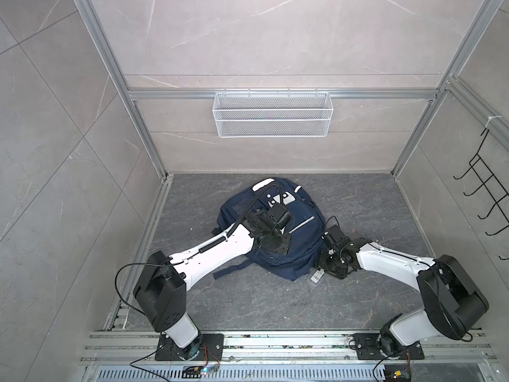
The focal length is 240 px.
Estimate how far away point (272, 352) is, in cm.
74.5
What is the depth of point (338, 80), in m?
0.92
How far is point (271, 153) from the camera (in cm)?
119.5
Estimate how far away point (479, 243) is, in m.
0.79
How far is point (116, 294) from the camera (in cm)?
46.3
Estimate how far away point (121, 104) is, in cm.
93.1
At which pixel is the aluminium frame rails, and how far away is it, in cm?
(454, 88), 84.2 cm
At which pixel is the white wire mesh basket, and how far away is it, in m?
(233, 119), 0.956 m
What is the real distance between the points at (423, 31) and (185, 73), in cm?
82.3
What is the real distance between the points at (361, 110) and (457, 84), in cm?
31.9
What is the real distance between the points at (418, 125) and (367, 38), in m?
0.46
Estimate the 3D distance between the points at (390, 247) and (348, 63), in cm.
71.6
